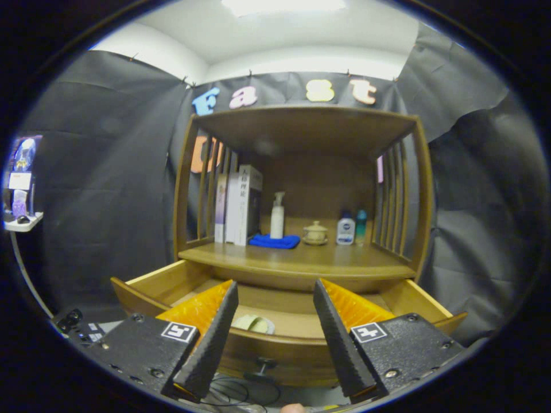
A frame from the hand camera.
The distance between the lens and the small lidded cup at (315, 232) is 22.6 inches.
Comparing how far the white pump bottle at (277, 215) and the countertop stand books at (239, 206) are from the camera, the nearer is the countertop stand books.
The range from the camera to the top shelf at (303, 123) is 15.8 inches.
Judging by eye, the blue cloth at (279, 244) is 20.7 inches from the camera.
Taking depth into account, the countertop stand books at (239, 206) and the spot at (253, 101) are 41.1 inches apart.
Along the optical axis, the spot at (253, 101) lies beyond the wooden drawer at (160, 281) by 32.7 inches.
From the camera's viewpoint, the farther of the spot at (349, 184) and the spot at (147, 137) is the spot at (147, 137).
The Euclidean distance from the white pump bottle at (277, 215) to the top shelf at (303, 123) measures 14.0 inches.
